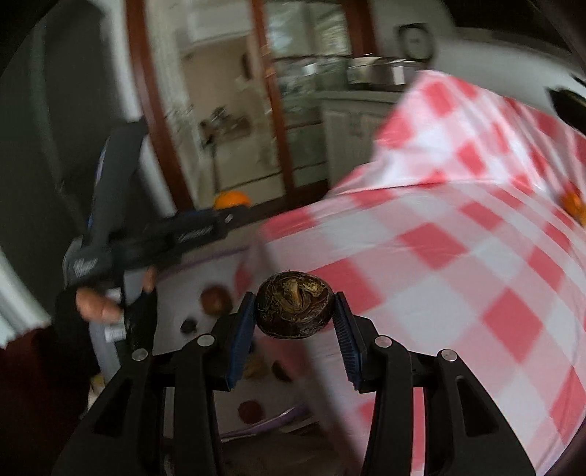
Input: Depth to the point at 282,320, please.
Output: Around 10.4 centimeters.
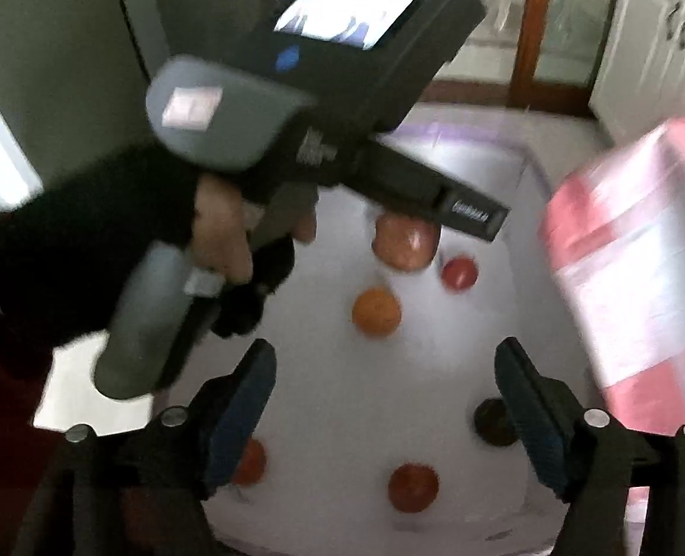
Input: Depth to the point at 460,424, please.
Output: Around 27.5 centimeters.
